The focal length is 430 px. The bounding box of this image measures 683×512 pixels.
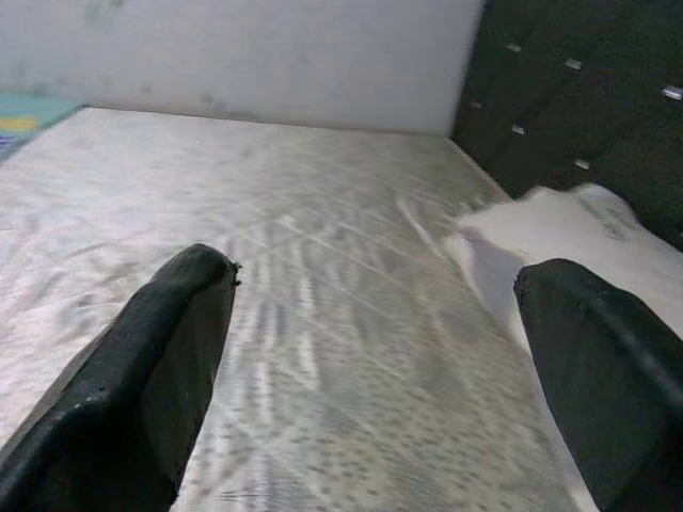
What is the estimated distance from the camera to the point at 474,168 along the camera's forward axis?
129.5cm

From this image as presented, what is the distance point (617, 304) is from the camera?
74 mm

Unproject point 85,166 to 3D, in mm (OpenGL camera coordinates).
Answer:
(-580, 195, -982)

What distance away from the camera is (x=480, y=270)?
727 mm

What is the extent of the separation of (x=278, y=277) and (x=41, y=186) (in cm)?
55.8

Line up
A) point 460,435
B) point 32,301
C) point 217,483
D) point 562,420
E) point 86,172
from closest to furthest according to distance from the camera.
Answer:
point 562,420
point 217,483
point 460,435
point 32,301
point 86,172

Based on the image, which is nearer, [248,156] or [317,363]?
[317,363]

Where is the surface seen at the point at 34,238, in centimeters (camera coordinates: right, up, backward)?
(-52.0, 2.6, -73.5)

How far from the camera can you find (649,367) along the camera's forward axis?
6.4 centimetres

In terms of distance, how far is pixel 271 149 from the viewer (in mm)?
1216

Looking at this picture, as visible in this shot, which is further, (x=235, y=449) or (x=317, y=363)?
(x=317, y=363)

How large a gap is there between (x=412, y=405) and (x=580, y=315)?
504 mm

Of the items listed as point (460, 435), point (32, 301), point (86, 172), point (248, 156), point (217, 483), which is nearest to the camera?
point (217, 483)

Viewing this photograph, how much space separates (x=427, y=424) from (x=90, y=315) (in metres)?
0.471

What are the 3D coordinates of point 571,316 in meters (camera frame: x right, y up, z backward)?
(0.042, -0.012, -0.081)

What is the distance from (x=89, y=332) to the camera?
1.890 feet

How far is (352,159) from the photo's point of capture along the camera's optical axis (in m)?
1.232

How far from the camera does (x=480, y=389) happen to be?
58.9cm

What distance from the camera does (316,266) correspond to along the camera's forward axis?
0.771 metres

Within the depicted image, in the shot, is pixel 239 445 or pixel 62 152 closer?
pixel 239 445

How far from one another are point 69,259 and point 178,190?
299mm

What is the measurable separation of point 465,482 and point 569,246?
1.179 ft

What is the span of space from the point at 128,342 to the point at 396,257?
78.5cm
